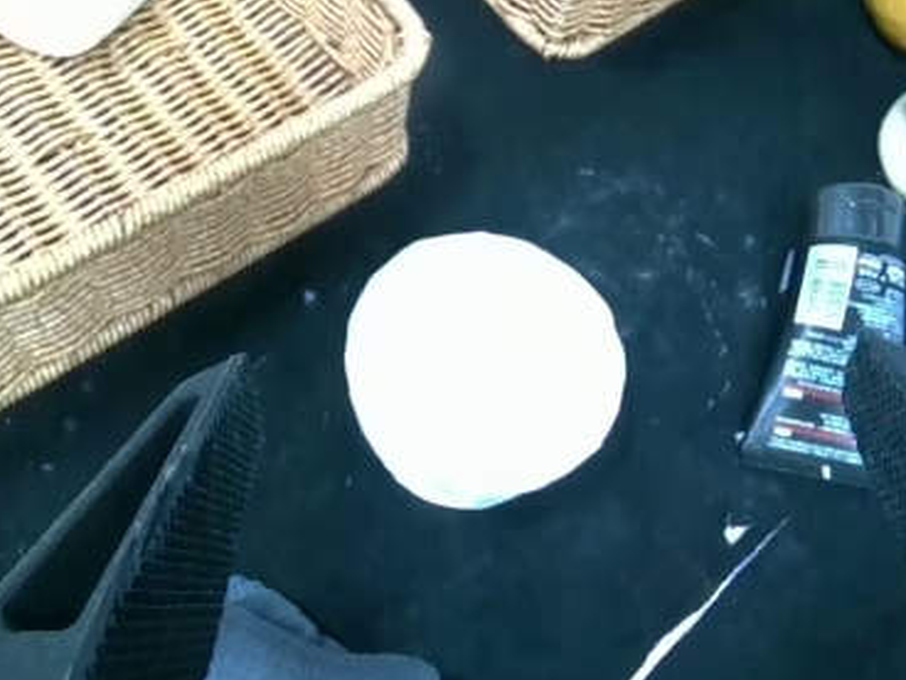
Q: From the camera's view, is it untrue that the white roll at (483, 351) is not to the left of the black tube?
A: yes
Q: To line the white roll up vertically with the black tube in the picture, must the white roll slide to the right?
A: yes
